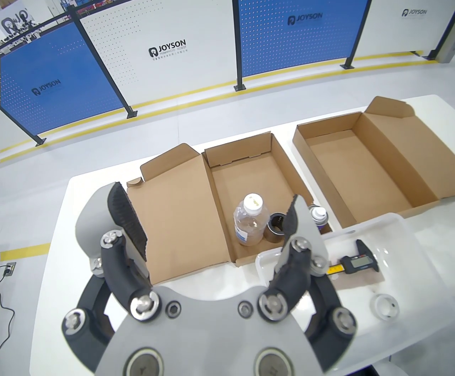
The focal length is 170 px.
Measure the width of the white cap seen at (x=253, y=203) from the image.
1.2 in

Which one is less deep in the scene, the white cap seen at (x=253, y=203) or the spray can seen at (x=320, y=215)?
The white cap

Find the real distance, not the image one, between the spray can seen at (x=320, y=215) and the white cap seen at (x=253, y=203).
5.7 in

